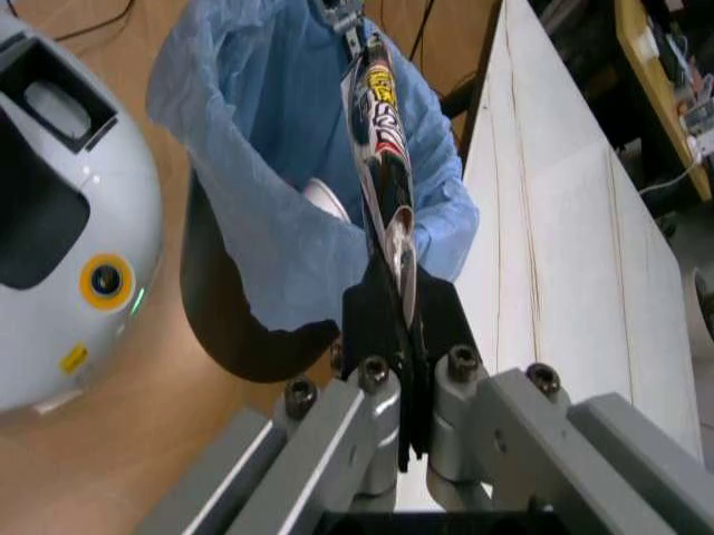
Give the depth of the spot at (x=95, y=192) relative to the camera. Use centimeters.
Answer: About 65.6 cm.
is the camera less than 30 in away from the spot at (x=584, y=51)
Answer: No.
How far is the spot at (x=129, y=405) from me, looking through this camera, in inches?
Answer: Around 32.3 in.
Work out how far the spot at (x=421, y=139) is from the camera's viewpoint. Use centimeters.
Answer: About 32.2 cm.
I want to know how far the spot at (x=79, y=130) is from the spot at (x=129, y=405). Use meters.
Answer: Approximately 0.462 m.
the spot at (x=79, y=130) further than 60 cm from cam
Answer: Yes.
